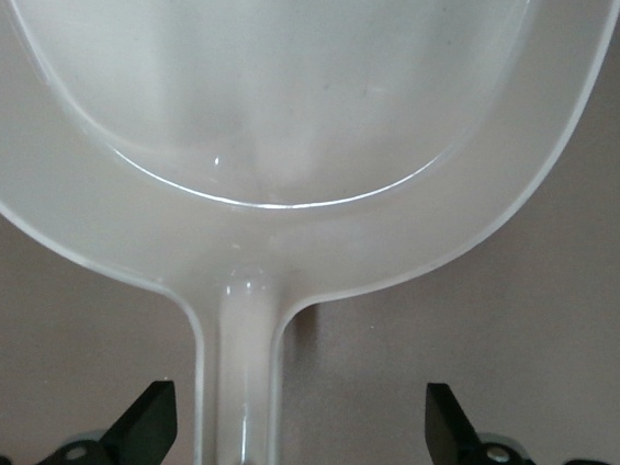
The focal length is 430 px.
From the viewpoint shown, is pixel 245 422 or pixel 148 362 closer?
pixel 245 422

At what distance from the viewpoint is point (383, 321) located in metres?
0.215

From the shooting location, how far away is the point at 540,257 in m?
0.197

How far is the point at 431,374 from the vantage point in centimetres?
22.4

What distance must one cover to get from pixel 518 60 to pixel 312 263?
11.2 cm

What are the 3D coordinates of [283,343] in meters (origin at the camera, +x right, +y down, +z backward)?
(-0.014, 0.059, -0.224)

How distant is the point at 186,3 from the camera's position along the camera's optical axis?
0.170 m

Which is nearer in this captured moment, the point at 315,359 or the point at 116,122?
the point at 116,122

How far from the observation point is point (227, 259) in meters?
0.176

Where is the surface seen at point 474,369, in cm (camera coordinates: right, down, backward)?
(8.8, 7.3, -22.1)

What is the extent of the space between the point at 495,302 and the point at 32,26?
0.237 metres

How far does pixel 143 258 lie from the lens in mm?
157

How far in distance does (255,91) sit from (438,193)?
8.7 centimetres

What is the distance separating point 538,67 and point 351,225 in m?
0.092

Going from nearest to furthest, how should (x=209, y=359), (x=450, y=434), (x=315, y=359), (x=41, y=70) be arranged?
(x=450, y=434), (x=209, y=359), (x=41, y=70), (x=315, y=359)

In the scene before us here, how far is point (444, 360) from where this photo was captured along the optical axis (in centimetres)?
22.0

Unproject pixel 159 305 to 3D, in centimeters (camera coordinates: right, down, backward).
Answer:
(-7.7, 3.8, -22.0)

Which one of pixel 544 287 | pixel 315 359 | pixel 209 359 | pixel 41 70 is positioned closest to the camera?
pixel 209 359

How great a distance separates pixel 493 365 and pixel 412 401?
4.8cm

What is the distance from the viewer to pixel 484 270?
0.202 m

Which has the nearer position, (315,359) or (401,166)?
(401,166)

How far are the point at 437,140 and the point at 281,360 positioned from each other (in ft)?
0.446

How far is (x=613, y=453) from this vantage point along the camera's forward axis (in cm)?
23.5
